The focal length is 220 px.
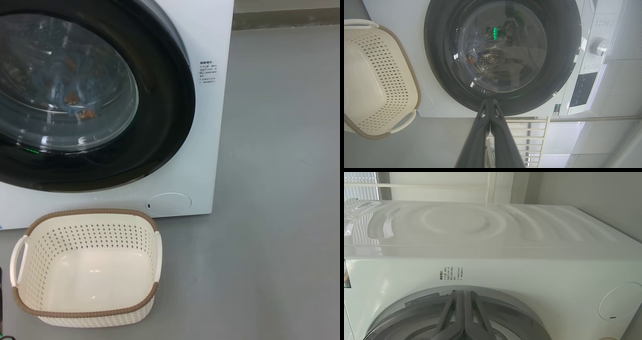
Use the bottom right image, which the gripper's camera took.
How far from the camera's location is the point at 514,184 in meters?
1.388

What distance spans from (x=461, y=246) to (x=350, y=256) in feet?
0.719

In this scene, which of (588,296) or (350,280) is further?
(588,296)

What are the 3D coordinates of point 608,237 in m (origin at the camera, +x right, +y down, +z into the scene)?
(0.293, -0.046, 0.632)

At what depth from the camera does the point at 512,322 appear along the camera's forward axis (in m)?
0.457

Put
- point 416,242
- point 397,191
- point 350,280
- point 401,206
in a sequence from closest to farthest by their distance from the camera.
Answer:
1. point 350,280
2. point 416,242
3. point 401,206
4. point 397,191

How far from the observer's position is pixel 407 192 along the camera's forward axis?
1319 mm

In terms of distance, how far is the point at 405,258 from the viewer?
0.410 m

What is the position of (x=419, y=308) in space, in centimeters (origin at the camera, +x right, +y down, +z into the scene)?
(-14.2, 10.0, 40.6)

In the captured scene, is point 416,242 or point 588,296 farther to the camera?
point 588,296

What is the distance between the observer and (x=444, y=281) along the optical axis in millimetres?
445

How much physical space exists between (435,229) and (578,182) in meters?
0.617

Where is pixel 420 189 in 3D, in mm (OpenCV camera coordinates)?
(-434, -397, 1322)

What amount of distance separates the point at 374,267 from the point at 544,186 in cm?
99.3

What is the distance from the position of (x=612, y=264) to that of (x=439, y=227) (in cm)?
40.2

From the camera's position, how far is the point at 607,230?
694 mm

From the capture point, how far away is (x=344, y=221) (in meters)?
0.528

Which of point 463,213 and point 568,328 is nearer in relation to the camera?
point 568,328

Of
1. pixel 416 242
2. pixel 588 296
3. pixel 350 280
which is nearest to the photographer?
pixel 350 280

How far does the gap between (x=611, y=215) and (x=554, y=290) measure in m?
0.371

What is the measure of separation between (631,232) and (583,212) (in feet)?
0.805

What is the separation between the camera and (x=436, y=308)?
41.1cm

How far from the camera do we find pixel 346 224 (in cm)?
50.8
